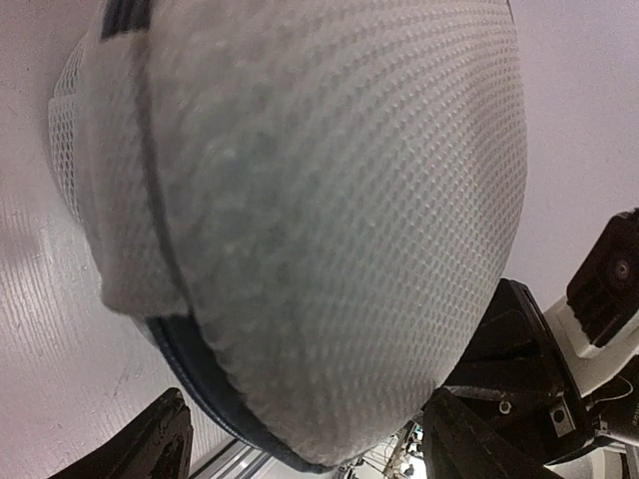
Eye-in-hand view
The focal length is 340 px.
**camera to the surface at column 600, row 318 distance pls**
about 100 millimetres

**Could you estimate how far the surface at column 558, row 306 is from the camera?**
about 131 millimetres

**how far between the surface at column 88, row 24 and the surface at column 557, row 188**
about 738 millimetres

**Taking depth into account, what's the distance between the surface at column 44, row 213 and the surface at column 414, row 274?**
about 138 millimetres

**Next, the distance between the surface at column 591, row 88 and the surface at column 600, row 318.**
about 653 millimetres

